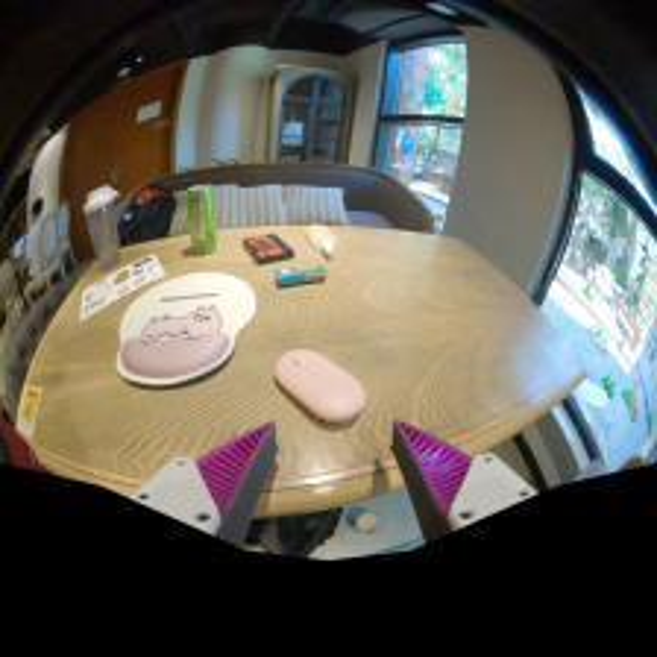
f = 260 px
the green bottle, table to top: 5.5 inches.
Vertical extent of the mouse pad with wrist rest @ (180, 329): 0.8 inches.
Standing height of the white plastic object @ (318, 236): 0.9 inches.
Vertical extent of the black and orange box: 0.7 inches.
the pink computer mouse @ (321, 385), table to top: 0.9 inches.
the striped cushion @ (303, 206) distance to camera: 47.5 inches.
